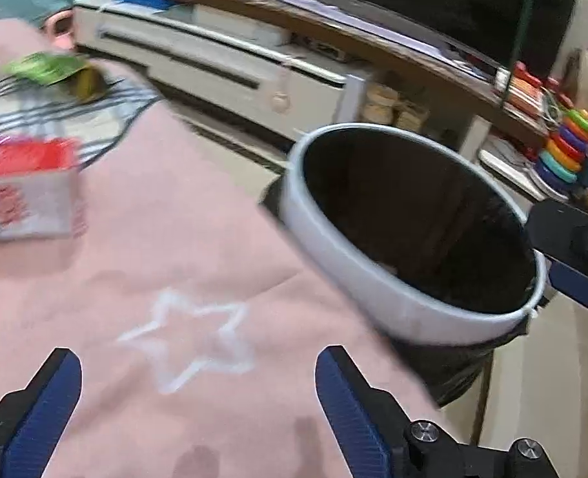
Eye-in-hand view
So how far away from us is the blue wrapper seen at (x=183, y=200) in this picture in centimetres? No blue wrapper in view, so I can't say.
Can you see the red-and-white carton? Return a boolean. true
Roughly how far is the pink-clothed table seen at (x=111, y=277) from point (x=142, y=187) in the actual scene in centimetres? The vector from the pink-clothed table seen at (x=111, y=277) to point (x=142, y=187) has a length of 7.6cm.
